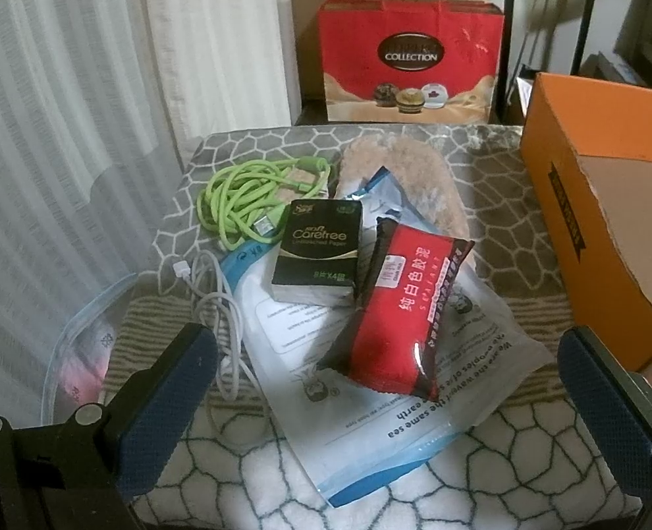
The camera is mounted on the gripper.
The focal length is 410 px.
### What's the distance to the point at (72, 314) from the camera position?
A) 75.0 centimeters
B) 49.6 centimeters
B

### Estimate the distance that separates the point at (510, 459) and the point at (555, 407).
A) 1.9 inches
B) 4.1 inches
A

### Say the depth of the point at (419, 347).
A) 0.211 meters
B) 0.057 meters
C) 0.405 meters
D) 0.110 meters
A

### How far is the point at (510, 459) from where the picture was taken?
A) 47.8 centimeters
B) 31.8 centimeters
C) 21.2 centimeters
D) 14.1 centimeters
C

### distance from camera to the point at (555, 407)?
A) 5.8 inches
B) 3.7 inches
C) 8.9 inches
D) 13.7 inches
C

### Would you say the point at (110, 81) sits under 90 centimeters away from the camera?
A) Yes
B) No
A

